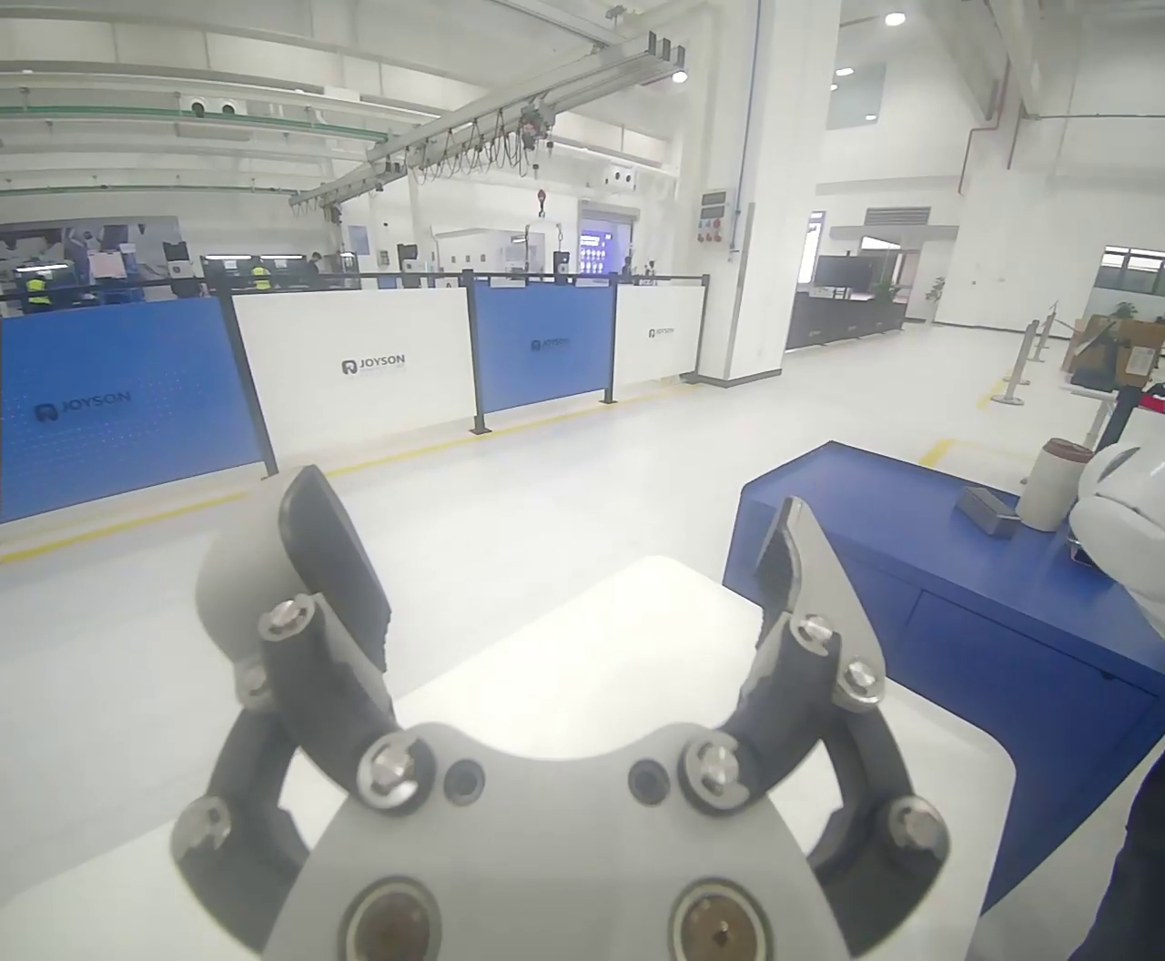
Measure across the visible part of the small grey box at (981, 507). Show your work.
Real size ≈ 10.5 cm
Endpoints: (962, 492), (1013, 532)
Size in pixels = sqrt((1013 - 962)^2 + (532 - 492)^2) = 65 px
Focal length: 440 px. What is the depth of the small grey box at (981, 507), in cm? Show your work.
Depth = focal length * real size / size in pixels = 440 * 10.5 / 65 = 71.1 cm
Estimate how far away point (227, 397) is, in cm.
240.6
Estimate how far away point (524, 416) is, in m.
3.92
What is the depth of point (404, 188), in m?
5.20
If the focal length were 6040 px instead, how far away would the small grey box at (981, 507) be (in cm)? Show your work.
Depth = focal length * real size / size in pixels = 6040 * 10.5 / 65 = 975.7 cm
